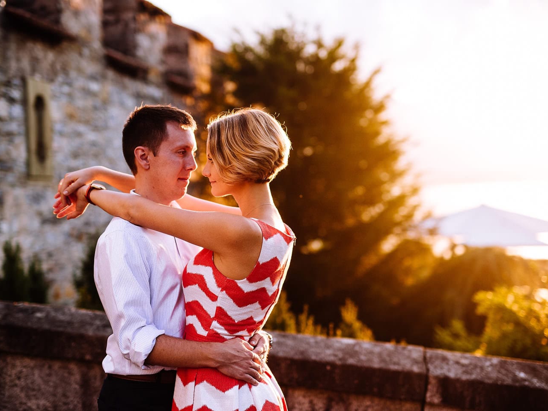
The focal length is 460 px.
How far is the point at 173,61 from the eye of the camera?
10.3m

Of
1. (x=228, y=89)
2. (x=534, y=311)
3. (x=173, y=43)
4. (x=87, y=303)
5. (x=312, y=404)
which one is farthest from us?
(x=228, y=89)

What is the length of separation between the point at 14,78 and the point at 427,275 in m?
8.04

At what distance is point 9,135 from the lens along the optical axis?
5.91 m

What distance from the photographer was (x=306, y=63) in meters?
11.9

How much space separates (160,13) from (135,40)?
934mm

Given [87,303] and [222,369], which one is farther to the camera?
[87,303]

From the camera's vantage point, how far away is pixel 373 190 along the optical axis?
36.6 ft

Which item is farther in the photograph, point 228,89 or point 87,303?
point 228,89

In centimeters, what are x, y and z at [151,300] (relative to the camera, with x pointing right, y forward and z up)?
(-46, 173, -36)

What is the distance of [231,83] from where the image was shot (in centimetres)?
1213

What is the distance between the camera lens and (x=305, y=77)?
11602 mm

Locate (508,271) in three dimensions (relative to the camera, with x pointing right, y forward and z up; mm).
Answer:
(4115, 8086, -1159)

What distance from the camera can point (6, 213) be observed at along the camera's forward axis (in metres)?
5.89

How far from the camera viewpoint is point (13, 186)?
601 centimetres

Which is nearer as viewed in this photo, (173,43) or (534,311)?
(534,311)

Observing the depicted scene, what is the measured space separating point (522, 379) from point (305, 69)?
410 inches

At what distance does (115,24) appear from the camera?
868 centimetres

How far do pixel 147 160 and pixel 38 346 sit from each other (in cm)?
150

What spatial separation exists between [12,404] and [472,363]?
267cm

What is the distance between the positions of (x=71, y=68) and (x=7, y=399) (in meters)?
5.67

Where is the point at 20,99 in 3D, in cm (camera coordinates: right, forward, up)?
(-340, 613, 142)

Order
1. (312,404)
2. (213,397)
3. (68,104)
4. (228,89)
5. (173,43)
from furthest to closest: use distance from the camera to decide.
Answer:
(228,89)
(173,43)
(68,104)
(312,404)
(213,397)
